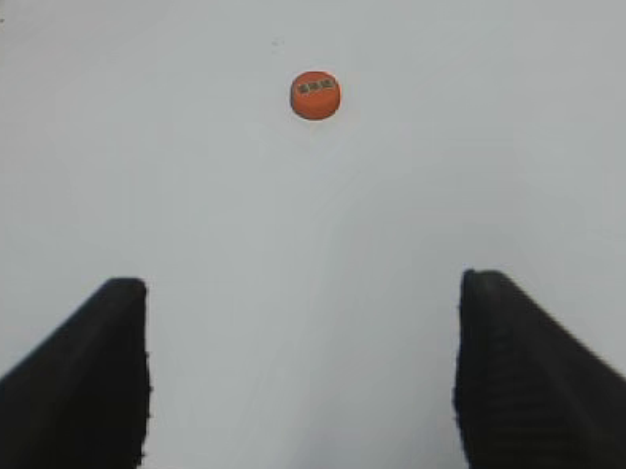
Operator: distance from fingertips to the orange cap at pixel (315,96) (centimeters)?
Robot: 32.6 cm
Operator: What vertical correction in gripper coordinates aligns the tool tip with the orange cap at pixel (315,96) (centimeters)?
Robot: down 7.0 cm
